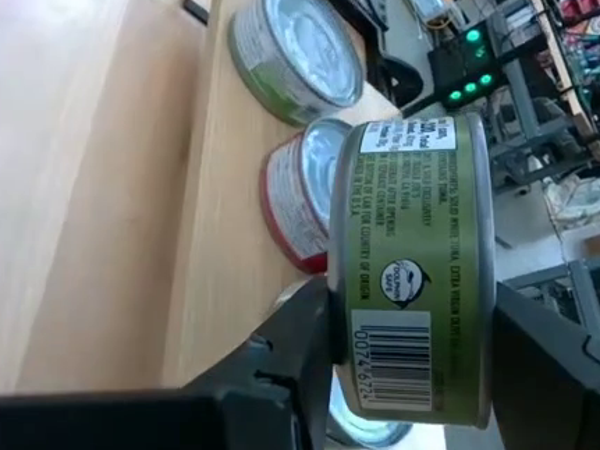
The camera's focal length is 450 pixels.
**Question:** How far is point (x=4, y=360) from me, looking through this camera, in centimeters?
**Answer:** 17.9 centimeters

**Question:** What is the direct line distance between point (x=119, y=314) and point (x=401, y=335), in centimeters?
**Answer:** 16.0 centimeters

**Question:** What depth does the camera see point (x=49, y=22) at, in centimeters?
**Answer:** 23.8 centimeters

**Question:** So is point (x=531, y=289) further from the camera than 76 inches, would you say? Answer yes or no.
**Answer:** yes

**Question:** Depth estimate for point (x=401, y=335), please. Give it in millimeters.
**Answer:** 89 millimeters

